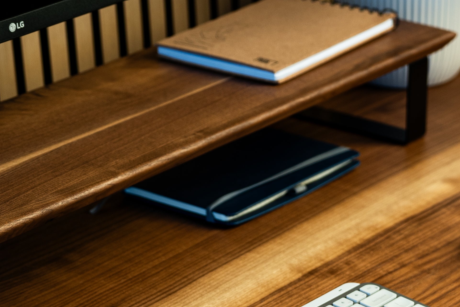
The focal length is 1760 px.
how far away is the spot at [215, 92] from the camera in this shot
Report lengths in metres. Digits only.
1.82
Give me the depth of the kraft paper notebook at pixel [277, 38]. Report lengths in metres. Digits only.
1.91
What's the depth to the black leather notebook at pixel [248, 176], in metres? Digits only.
1.87
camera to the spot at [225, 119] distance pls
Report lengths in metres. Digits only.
1.76
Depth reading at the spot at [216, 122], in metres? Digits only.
1.76
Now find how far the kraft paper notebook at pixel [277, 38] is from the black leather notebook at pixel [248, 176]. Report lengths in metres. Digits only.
0.16
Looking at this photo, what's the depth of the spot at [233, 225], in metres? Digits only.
1.81
